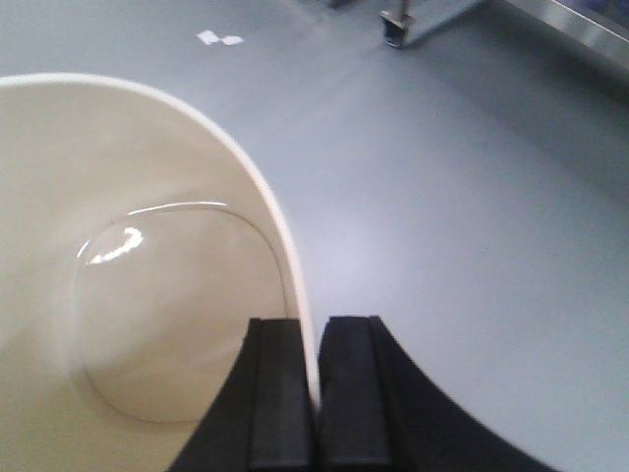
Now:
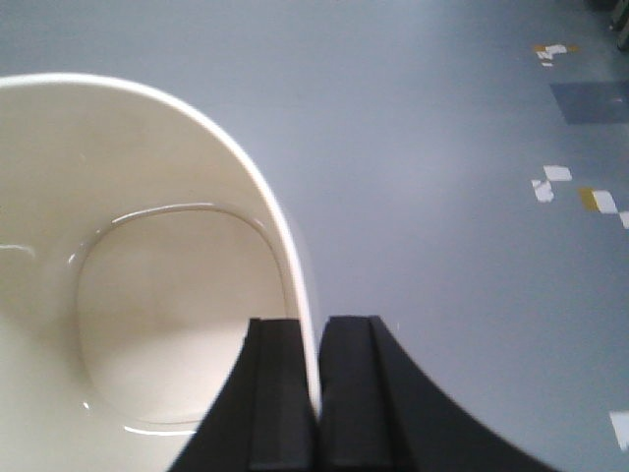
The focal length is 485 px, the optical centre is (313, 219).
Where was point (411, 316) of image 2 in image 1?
[402, 304]
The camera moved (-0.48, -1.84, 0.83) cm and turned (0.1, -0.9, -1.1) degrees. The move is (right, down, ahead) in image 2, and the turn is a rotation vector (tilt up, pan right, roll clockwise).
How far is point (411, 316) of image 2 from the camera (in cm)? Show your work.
In image 1: (402, 304)
Lens distortion: small
Without the rotation = (402, 304) rotated by (-0.1, 0.9, 1.1) degrees = (408, 307)
Shift in y = 307 − 316 = -9 px, too small to triangulate
Depth ≈ 114.3 cm
